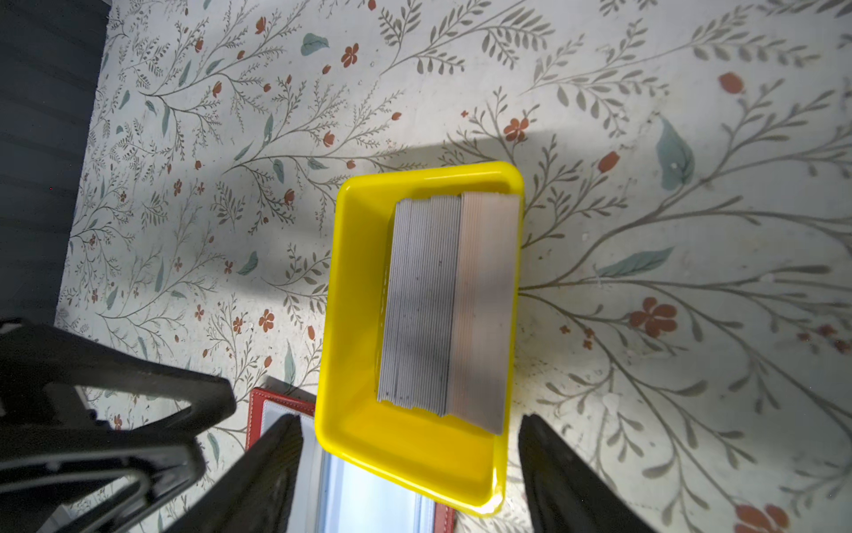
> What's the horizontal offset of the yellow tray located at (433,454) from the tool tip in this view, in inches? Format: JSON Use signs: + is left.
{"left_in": -0.5}
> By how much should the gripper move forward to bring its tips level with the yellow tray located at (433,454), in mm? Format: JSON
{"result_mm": 24}
